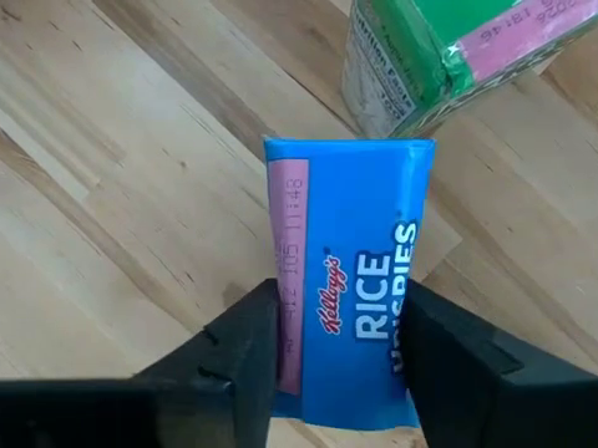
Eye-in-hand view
At what distance from the camera does the spot at pixel x=229, y=199 appear? A rough figure will do. -> approx. 22 cm
Has the spot at pixel x=152, y=237 got more than 10 cm of space between it and the camera? -> yes
Please report how much more distance separates the camera from the spot at pixel x=480, y=291 than from the spot at pixel x=359, y=281. A rough figure will do. -> approx. 12 cm
